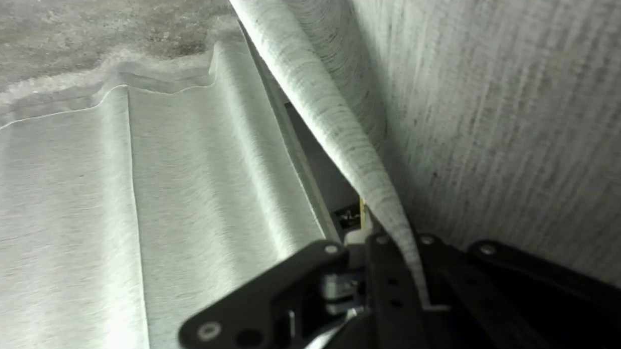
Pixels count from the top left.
**What distance is there between the point at (281, 330) and the point at (587, 298)?
a. 0.081 metres
b. 0.043 metres**
a. 0.081 metres

**Going by depth from the camera, is the point at (363, 328) the nearer one relative to the point at (502, 260)?
a. Yes
b. No**
a. Yes

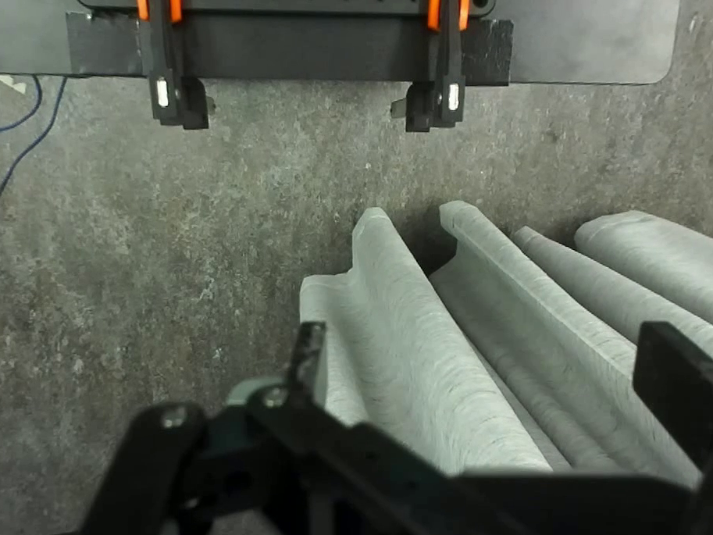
**What distance is there between the point at (58, 463) and the point at (359, 140)?
a. 0.487 metres
b. 0.748 metres
c. 1.148 metres
d. 0.317 metres**
c. 1.148 metres

**Going by depth from the camera, is the point at (359, 140) the nearer one relative to the point at (579, 514)?
a. Yes
b. No**
b. No

